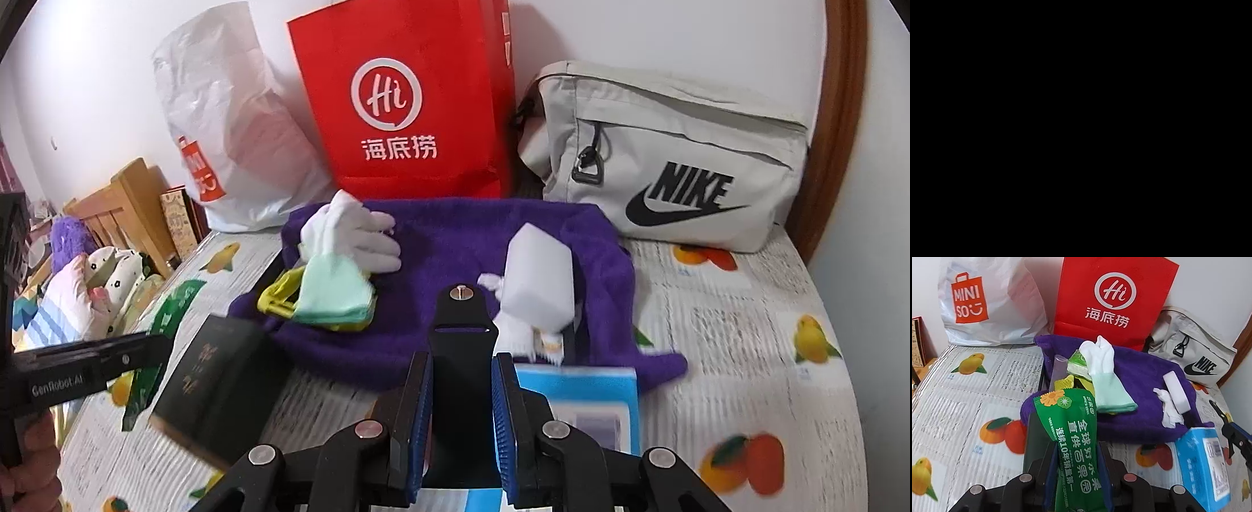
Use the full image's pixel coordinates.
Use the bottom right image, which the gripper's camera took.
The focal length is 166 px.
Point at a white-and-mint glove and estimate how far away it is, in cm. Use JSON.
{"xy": [1104, 374], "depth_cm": 24.7}
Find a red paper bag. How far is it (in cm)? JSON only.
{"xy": [1114, 287], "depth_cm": 26.3}
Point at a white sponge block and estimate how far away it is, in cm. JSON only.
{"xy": [1175, 390], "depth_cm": 29.2}
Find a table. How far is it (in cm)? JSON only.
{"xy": [945, 406], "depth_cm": 22.2}
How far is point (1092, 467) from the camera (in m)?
0.119
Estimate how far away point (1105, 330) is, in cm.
34.9
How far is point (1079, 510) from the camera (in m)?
0.103
